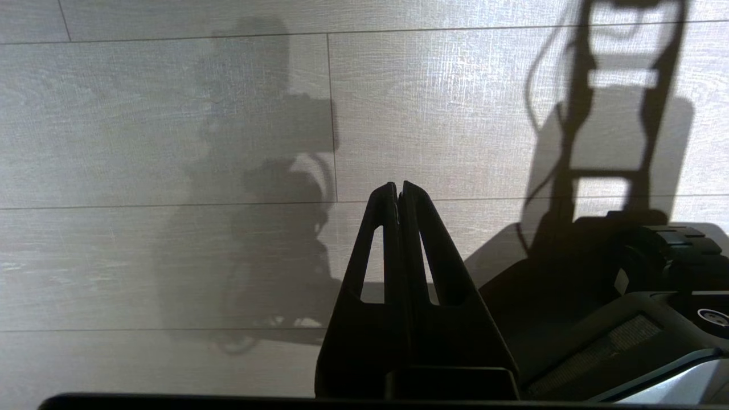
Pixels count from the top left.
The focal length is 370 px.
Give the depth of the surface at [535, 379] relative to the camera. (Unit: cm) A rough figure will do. 33
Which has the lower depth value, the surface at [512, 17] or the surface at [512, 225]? surface at [512, 17]
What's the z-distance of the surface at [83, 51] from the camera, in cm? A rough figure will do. 41
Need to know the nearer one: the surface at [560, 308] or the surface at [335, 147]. surface at [335, 147]
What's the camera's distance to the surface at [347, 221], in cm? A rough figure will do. 47
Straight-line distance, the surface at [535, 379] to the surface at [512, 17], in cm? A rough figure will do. 36
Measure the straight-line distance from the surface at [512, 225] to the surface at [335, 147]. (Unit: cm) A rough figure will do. 24
